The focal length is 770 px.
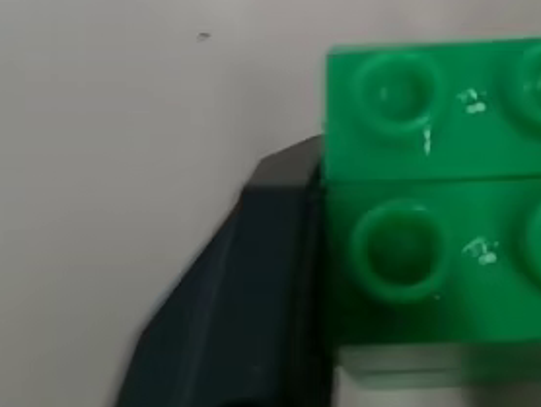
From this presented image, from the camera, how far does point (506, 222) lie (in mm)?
75

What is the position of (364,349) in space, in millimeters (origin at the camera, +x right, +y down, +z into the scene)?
(10, 15, 79)

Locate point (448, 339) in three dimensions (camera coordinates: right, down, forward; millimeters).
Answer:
(17, 13, 74)

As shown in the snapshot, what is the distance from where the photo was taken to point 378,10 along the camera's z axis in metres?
0.130

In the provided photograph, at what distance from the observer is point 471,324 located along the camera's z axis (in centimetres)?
7.4

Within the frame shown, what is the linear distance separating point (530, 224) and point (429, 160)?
1.3 cm

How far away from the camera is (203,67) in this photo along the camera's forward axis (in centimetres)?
13.6

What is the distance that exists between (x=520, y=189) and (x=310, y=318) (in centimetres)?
2.5

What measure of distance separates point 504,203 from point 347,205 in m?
0.016

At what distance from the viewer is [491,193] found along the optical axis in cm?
7.6

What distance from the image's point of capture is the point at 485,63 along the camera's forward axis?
80 mm

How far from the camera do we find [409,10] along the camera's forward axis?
12.9 centimetres

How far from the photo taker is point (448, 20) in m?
0.126

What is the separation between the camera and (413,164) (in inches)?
3.12

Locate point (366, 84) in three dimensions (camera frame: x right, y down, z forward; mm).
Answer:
(10, -13, 82)
